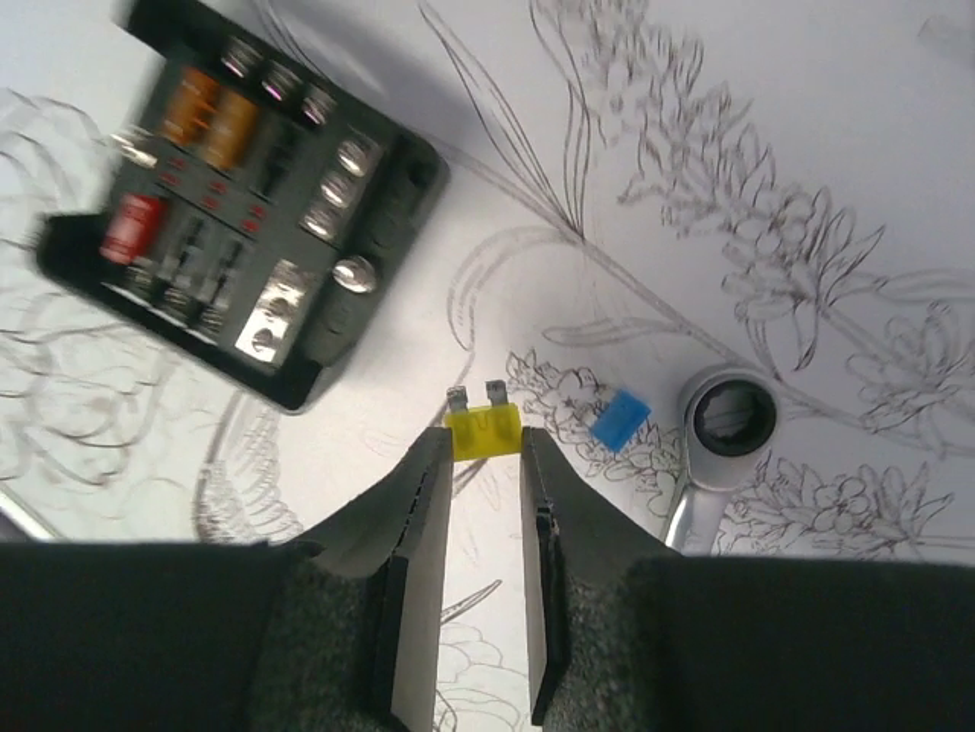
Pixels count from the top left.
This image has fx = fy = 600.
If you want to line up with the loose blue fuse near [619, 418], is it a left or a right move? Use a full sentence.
From the hand's current position, the loose blue fuse near [619, 418] is to the right.
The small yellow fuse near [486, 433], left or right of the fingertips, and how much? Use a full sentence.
The lateral shift required before the jaws line up with the small yellow fuse near [486, 433] is 0.4cm right.
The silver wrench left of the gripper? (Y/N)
N.
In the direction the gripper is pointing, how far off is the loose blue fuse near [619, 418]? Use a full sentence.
Along the gripper's pointing direction, the loose blue fuse near [619, 418] lies ahead of the fingertips by 3.3cm.
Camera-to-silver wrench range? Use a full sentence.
Relative to the camera, the silver wrench sits at a depth of 20.0cm.
